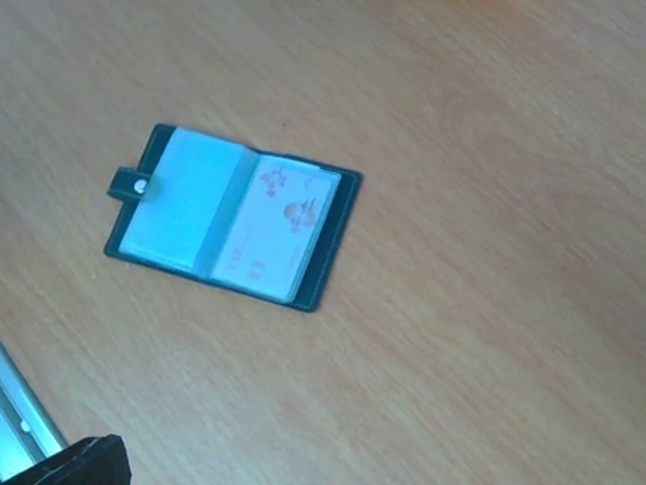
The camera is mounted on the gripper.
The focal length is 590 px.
To find the navy-blue bifold card holder at <226, 214> in a copy of this photo rotated 180 degrees, should you look on the left or right?
A: left
B: right
Answer: B: right
Which side of the gripper, right or left, faces away from the pale credit card at <266, 252> in the camera image?
A: left
B: right
Answer: B: right
